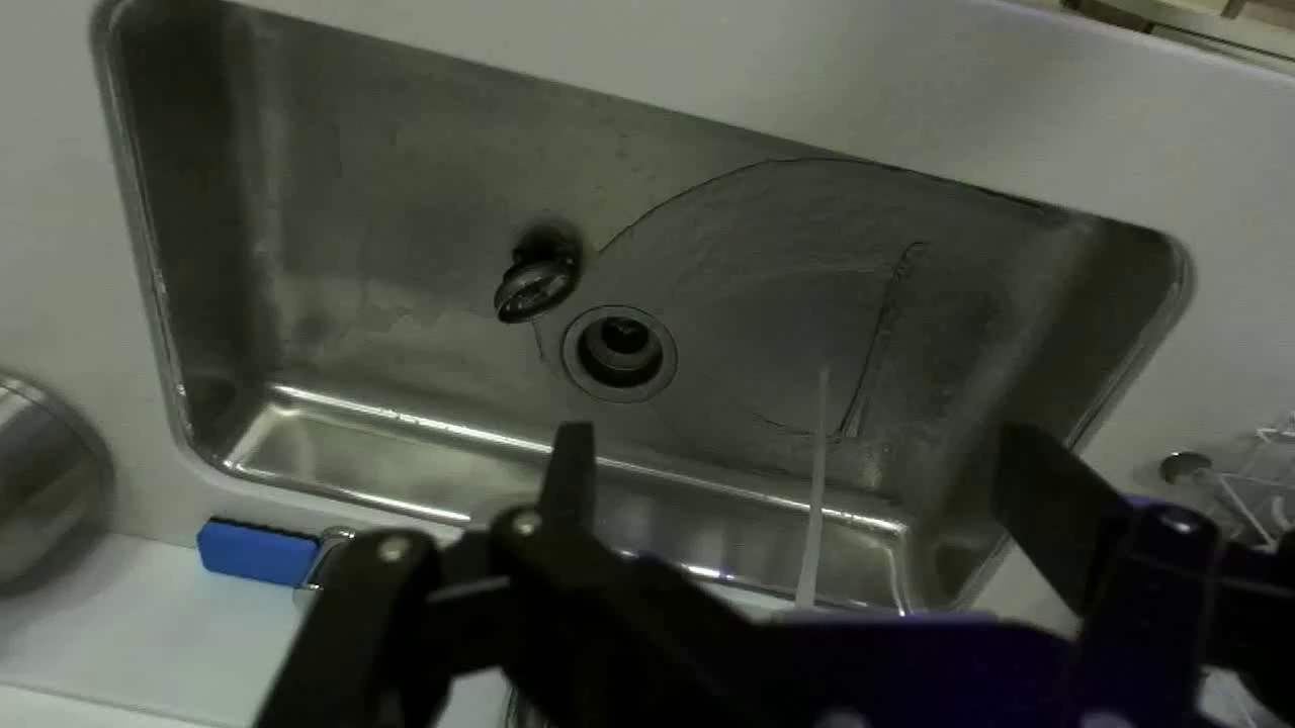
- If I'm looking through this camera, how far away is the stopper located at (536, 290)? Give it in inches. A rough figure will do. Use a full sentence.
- The stopper located at (536, 290) is at a depth of 26 inches.
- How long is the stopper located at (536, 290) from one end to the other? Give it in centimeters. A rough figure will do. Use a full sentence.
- The longest measurement of the stopper located at (536, 290) is around 10 centimeters.
